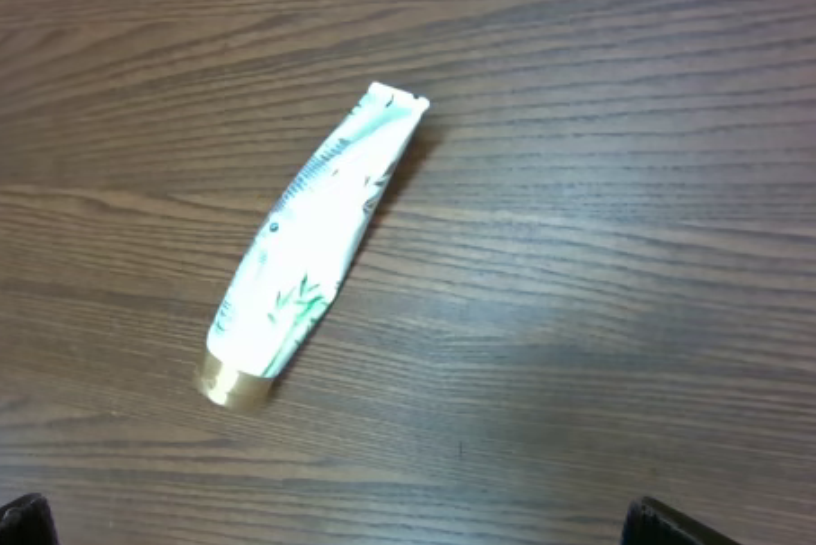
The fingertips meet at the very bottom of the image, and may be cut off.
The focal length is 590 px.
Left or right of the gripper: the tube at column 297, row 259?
My answer: left.
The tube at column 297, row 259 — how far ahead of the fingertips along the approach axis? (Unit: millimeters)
Roughly 245 millimeters ahead of the tips.
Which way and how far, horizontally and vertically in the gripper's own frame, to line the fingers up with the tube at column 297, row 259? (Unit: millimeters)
Move 23 millimeters to the left and 40 millimeters down.
